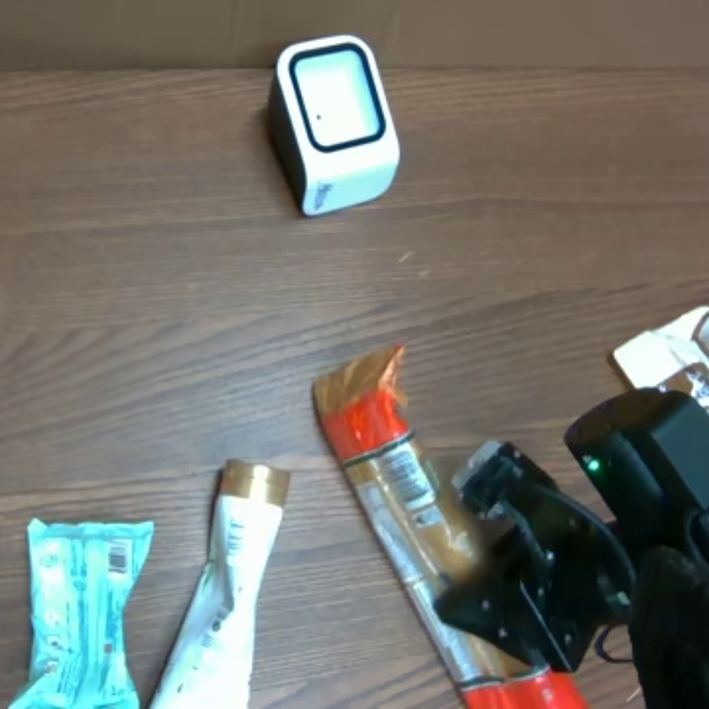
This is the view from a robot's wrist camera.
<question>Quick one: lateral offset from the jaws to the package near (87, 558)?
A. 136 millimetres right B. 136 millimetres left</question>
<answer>B.</answer>
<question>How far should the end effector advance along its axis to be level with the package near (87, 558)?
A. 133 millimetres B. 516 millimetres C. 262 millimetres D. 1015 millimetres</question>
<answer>C.</answer>
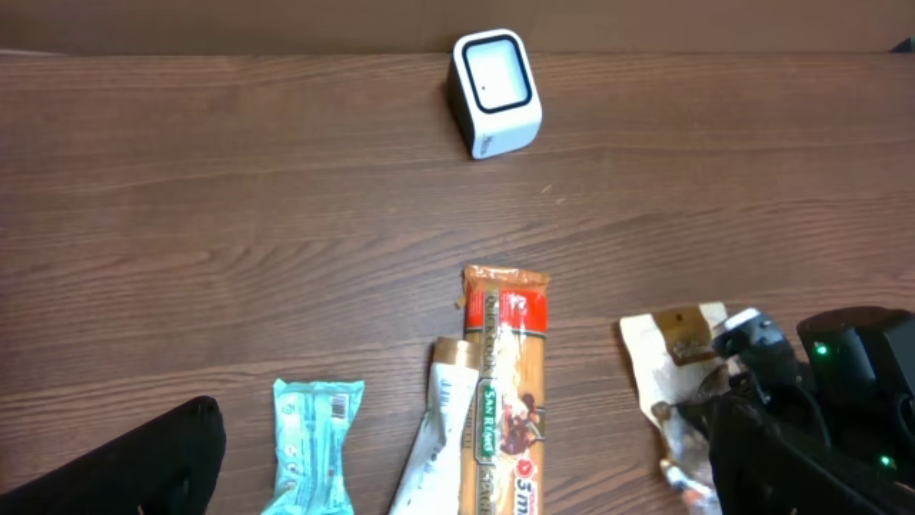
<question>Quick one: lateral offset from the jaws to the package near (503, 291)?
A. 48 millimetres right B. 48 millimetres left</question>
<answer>A.</answer>
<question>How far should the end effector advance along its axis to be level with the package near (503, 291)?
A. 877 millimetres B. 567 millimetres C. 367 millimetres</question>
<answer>C.</answer>
